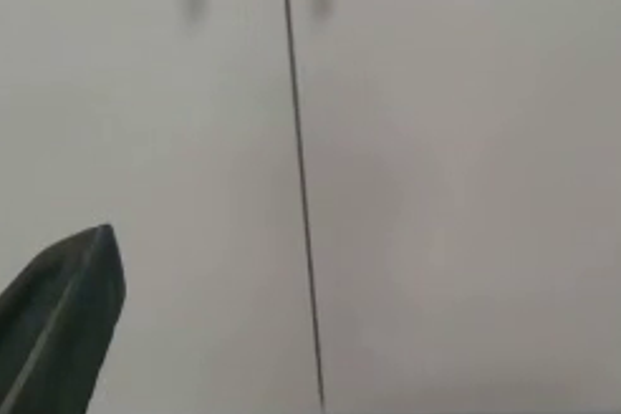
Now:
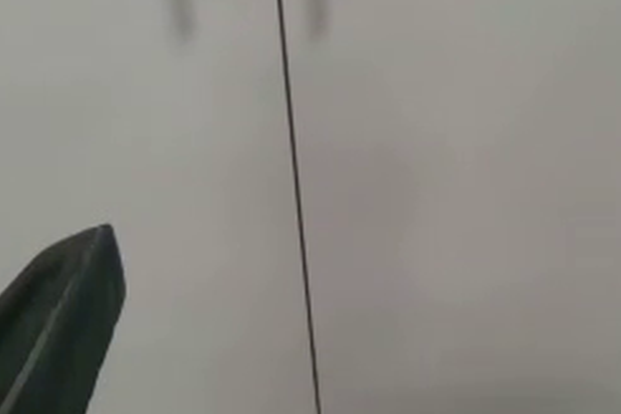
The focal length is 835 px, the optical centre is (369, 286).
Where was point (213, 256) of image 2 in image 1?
[220, 233]
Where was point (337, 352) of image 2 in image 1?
[338, 328]
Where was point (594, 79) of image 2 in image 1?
[582, 61]
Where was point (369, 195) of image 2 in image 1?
[369, 174]
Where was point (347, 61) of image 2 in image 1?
[348, 44]
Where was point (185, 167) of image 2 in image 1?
[194, 146]
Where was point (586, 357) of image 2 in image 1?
[578, 333]
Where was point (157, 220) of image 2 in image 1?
[167, 198]
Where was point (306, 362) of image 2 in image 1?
[309, 338]
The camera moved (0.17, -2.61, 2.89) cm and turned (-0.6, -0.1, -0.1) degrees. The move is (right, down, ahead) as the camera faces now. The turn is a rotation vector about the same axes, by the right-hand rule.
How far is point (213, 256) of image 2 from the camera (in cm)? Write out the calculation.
Same point in image 1: (220, 233)
Lens distortion: small
Corrected for the turn = (220, 233) rotated by (0.6, 0.1, 0.1) degrees = (221, 224)
Disparity in y = 224 - 256 = -32 px
Pixels from centre = 224 - 286 = -62 px
Depth = (focal length × move down - pixels from centre × move ahead) / disparity = (835 × (-2.61) - (-62) × 2.89) / (-32) = (-2179.35 - (-179.18)) / (-32) = -2000.17 / (-32) = 62.5 cm
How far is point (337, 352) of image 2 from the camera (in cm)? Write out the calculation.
Same point in image 1: (338, 328)
Lens distortion: small
Corrected for the turn = (338, 328) rotated by (0.6, 0.1, 0.1) degrees = (339, 319)
Disparity in y = 319 - 352 = -33 px
Pixels from centre = 319 - 286 = 33 px
Depth = (focal length × move down - pixels from centre × move ahead) / disparity = (835 × (-2.61) - 33 × 2.89) / (-33) = (-2179.35 - 95.37) / (-33) = -2274.72 / (-33) = 68.9 cm
